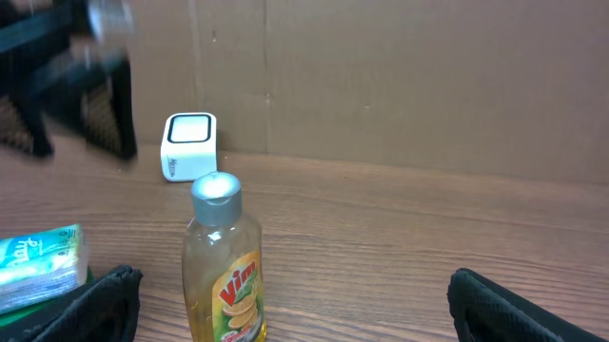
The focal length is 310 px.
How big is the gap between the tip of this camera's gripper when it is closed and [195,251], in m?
0.127

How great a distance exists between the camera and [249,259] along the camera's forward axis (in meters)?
0.211

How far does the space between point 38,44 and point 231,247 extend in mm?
162

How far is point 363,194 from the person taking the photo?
512mm

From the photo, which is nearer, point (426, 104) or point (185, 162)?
point (185, 162)

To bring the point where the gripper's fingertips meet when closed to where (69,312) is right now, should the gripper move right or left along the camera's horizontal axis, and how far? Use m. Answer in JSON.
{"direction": "left", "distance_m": 0.051}

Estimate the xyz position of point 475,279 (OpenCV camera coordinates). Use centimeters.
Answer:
(4.6, 3.0, 8.2)

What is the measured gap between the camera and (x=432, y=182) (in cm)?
55.9

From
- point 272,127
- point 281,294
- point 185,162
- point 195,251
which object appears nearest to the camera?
point 195,251

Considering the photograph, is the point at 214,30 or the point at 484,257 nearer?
the point at 484,257

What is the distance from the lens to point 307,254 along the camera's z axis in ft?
1.236

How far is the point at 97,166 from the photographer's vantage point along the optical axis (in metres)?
0.572

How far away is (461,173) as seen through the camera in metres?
0.596

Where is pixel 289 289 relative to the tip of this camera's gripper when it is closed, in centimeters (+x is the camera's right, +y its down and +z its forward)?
(-1.3, 9.2, 23.2)

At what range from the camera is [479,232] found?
0.426m

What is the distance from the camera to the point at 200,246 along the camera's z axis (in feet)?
0.651

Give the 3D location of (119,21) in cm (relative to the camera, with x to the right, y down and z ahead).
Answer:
(-15.4, -12.6, 25.8)

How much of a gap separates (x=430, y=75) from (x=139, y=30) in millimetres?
552

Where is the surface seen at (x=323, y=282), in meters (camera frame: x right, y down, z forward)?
(0.023, 0.123, 0.336)

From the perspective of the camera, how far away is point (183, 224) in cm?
42.3

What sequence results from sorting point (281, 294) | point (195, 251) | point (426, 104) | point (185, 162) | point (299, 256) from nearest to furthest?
point (195, 251) → point (281, 294) → point (299, 256) → point (185, 162) → point (426, 104)

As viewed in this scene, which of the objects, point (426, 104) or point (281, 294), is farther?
point (426, 104)

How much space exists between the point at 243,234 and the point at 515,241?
0.388m

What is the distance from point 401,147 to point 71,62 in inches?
21.02

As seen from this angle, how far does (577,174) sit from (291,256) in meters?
0.568

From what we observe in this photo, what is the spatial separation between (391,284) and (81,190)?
0.488m

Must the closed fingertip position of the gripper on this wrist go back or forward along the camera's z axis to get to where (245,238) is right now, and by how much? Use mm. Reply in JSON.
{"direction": "forward", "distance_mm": 111}
